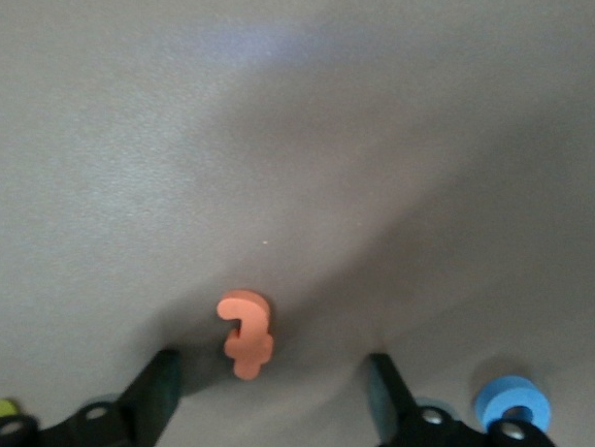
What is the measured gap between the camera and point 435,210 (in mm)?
134

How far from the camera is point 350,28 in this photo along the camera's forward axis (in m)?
0.122

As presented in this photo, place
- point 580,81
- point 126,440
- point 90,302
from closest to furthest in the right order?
point 126,440, point 580,81, point 90,302

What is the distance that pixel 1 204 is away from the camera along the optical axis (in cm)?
13.8

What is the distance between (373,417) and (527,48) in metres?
0.133

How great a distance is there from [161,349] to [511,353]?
129mm

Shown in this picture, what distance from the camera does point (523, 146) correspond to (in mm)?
128

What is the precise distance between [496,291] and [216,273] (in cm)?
9.9

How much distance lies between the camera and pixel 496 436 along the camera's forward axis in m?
0.098

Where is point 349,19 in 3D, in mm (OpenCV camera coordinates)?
(16, -63, 121)

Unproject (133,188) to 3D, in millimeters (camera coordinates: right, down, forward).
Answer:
(-55, -12, 135)

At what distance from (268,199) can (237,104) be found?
0.106 feet

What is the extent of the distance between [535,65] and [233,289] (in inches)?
4.84

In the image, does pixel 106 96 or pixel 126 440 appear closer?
pixel 126 440

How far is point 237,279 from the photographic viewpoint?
0.141 meters

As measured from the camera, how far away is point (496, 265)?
13.7cm

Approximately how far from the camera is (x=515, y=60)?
12.2 centimetres

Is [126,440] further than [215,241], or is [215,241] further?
[215,241]

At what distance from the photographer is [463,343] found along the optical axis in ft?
0.474

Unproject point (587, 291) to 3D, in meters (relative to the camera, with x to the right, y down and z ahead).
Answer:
(0.103, 0.024, 0.139)

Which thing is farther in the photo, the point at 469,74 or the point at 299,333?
the point at 299,333

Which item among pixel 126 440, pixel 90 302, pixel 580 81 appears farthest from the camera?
pixel 90 302

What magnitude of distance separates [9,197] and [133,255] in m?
0.046
